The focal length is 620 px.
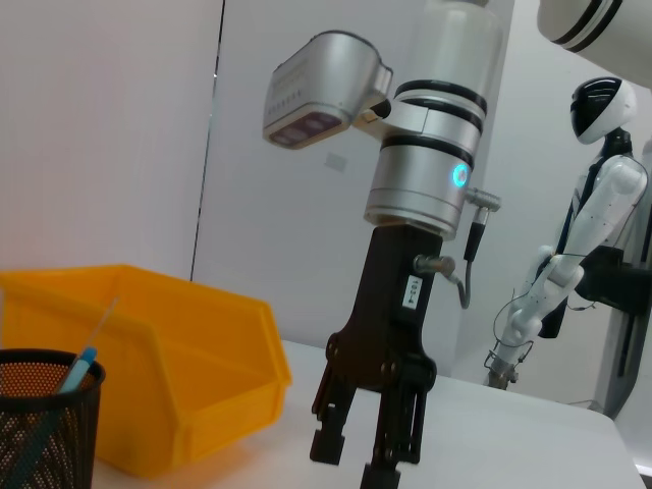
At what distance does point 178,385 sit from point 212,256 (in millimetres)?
365

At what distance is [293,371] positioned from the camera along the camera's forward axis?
75.0 centimetres

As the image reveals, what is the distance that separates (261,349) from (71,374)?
0.209 m

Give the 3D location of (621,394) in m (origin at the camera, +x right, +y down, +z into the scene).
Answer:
(0.923, 0.451, 1.915)

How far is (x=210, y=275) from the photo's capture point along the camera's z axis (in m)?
0.917

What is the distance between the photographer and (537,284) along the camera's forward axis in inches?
74.75

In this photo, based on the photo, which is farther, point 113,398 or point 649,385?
point 649,385

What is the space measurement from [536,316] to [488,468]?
143.0 centimetres

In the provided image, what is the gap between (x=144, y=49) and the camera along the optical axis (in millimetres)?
716

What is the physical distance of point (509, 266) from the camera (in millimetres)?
2549

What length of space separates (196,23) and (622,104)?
156.2cm

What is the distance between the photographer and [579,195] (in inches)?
79.56

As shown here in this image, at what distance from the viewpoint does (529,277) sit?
6.863 feet

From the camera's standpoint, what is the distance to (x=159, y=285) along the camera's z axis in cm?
58.6

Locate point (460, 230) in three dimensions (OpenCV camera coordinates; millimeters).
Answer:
(188, -22, 829)

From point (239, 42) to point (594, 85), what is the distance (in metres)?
1.484

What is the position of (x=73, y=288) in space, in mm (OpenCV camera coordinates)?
(-223, 37, 566)

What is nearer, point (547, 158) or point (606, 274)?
point (606, 274)

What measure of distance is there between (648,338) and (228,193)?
1535mm

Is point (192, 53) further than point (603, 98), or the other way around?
point (603, 98)

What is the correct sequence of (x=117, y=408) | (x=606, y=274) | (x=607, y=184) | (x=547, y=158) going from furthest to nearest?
(x=547, y=158), (x=606, y=274), (x=607, y=184), (x=117, y=408)

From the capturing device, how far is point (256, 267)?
2.941 ft

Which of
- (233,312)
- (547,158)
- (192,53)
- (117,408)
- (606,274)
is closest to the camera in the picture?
(117,408)
